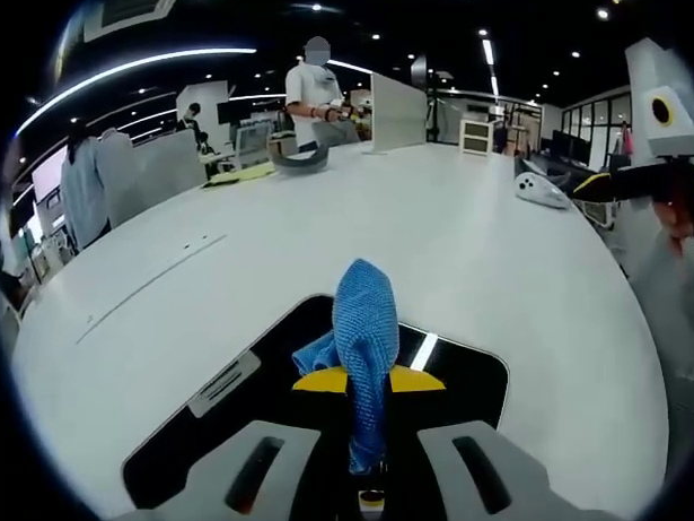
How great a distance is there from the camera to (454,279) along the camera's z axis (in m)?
0.20

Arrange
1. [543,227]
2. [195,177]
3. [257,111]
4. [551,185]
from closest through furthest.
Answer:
[543,227]
[551,185]
[195,177]
[257,111]

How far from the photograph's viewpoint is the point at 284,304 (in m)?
0.19

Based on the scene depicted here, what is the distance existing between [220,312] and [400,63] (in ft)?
22.59

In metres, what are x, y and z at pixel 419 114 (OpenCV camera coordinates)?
(0.433, -0.903, 1.227)

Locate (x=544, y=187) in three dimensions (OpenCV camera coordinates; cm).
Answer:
(43.4, -16.5, 37.4)

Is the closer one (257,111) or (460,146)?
(460,146)

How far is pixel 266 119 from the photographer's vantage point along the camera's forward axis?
510.3 cm

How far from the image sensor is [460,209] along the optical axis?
1.151ft

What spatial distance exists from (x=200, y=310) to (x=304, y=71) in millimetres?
1630

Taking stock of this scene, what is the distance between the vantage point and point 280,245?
282mm

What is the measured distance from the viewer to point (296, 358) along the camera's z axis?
0.12m

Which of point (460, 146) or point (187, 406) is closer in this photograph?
point (187, 406)

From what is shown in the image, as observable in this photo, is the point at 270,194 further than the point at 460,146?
No

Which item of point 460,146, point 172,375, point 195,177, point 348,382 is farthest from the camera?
point 460,146

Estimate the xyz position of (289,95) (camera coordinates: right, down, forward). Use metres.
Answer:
(-0.382, -1.046, 1.224)

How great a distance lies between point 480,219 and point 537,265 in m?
0.13

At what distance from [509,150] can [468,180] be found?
5.92 metres

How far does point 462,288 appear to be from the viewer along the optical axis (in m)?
0.19

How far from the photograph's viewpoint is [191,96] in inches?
152.35

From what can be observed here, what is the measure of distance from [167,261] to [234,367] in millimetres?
243

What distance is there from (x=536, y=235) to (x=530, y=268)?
10.8 centimetres

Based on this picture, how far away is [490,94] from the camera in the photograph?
4.24 m
